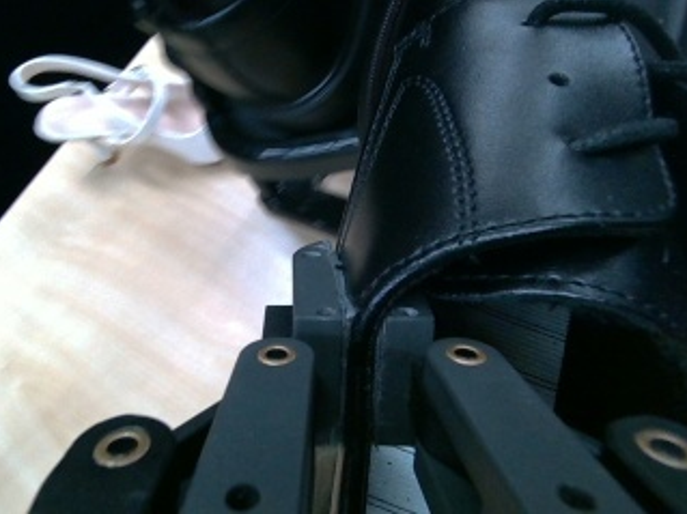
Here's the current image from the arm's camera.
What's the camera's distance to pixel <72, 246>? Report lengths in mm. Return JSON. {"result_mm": 408}
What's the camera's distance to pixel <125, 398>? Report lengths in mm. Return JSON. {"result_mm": 325}
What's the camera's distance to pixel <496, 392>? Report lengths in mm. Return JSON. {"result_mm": 66}
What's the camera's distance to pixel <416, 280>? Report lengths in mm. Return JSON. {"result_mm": 84}
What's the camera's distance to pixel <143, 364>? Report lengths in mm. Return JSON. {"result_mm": 334}
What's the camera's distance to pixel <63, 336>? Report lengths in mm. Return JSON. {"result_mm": 365}
